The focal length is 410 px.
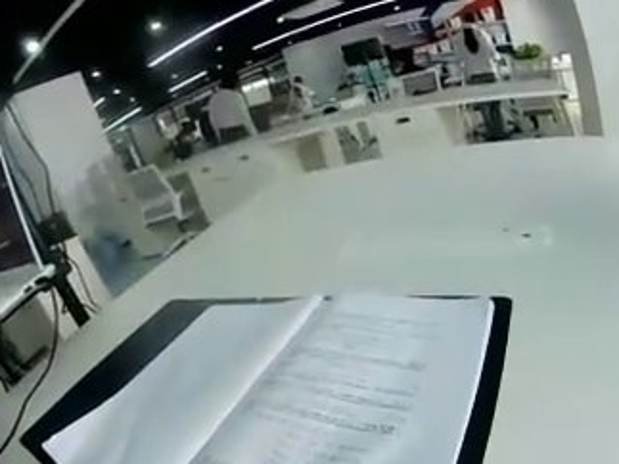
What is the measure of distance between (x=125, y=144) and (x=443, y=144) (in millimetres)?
3754

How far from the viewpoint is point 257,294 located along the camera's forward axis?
528 millimetres

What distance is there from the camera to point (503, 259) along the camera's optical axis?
1.379 ft

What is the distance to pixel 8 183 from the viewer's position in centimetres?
52.5

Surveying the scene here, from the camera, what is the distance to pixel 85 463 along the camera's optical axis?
28.7 centimetres

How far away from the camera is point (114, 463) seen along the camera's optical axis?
0.279 m

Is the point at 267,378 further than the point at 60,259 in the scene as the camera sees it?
No

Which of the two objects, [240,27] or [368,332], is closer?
[368,332]

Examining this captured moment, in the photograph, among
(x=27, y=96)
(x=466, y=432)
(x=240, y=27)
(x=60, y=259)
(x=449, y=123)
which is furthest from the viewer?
(x=240, y=27)

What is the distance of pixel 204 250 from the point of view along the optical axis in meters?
0.815

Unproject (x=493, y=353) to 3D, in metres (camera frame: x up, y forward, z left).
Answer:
(-0.089, 0.288, -0.149)

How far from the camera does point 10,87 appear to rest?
11.745 ft

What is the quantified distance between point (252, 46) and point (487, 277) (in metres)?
5.533

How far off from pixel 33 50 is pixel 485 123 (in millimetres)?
4808

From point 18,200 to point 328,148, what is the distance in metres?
3.005

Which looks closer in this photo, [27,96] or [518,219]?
[518,219]

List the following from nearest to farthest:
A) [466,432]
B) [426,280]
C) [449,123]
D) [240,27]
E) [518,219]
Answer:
[466,432] < [426,280] < [518,219] < [449,123] < [240,27]

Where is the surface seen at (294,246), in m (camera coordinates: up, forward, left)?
(-0.023, 0.658, 0.025)

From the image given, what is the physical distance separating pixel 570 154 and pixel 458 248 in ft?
1.598

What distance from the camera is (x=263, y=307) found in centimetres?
47.8

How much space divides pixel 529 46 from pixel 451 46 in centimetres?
117.0

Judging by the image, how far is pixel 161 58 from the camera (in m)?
4.790

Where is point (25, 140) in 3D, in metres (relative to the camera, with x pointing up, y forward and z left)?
(1.198, 3.645, 3.056)
